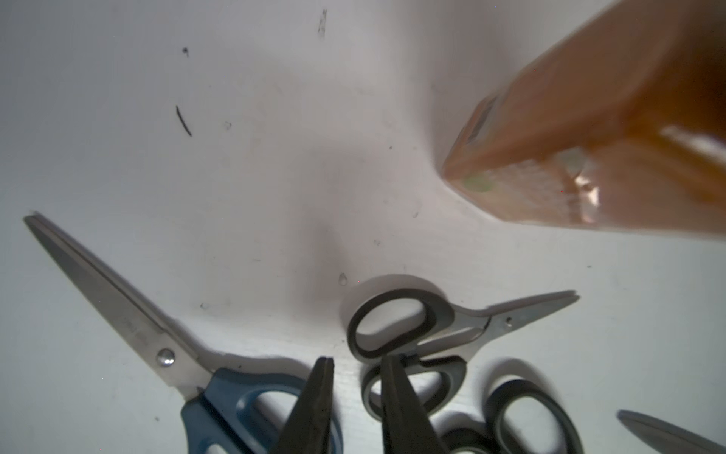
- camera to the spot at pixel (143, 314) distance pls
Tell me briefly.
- 11.4 cm or so.
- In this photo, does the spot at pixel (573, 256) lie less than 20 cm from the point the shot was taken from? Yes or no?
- yes
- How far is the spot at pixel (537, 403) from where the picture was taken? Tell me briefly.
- I'd estimate 13.2 cm.
